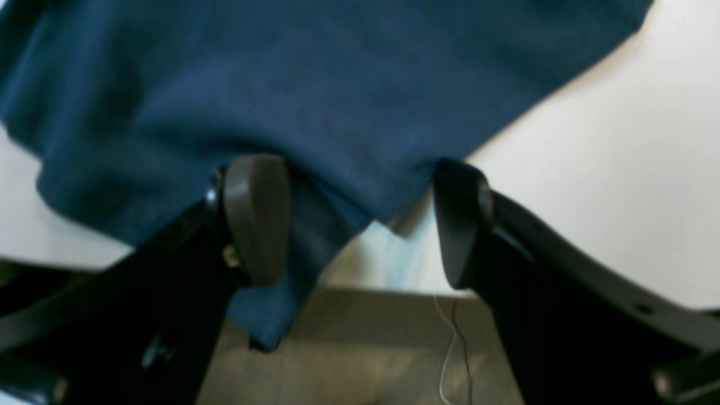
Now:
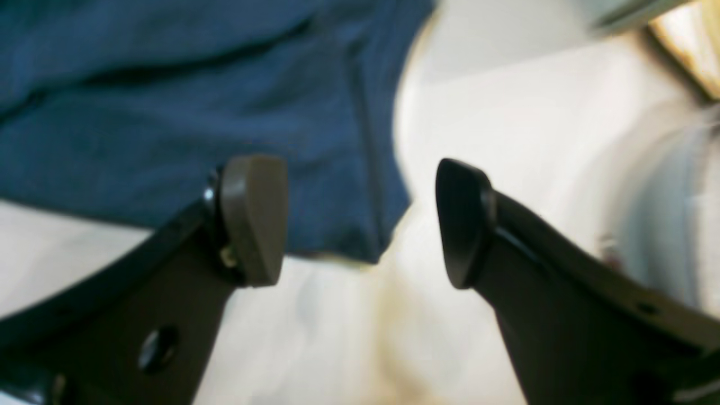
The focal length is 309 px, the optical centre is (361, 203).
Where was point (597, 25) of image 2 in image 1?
out of view
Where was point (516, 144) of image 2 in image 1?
out of view
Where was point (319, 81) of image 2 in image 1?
out of view
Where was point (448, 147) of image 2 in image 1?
out of view
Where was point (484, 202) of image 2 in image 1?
on the gripper
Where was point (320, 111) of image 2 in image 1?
out of view
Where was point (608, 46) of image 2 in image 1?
out of view
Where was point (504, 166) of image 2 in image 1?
out of view
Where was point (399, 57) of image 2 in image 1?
out of view
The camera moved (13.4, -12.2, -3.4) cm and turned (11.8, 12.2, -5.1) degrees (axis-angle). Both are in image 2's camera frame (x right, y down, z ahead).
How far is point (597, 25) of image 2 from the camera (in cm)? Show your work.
Same point in image 1: out of view, so can't triangulate
Depth by eye ≈ 22.9 cm
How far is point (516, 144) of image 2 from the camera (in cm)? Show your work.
Same point in image 1: out of view, so can't triangulate
Depth by eye ≈ 21.6 cm
